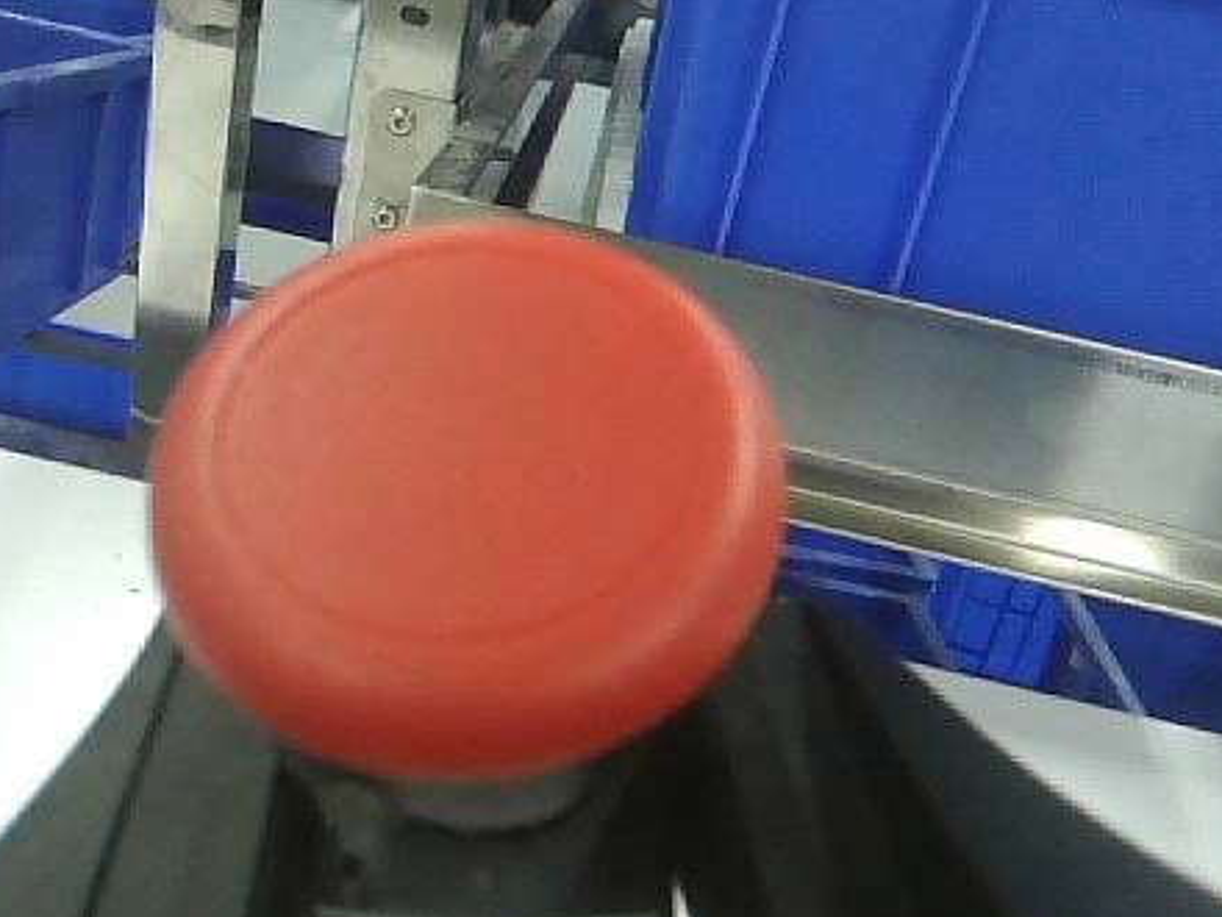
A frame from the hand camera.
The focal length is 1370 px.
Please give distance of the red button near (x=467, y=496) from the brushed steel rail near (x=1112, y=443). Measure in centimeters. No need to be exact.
49 cm
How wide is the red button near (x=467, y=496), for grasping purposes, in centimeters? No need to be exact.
Around 4 cm, I'd say.
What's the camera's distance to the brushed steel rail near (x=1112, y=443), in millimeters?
Depth: 507 mm.
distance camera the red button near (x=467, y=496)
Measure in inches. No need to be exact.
Around 3 in.
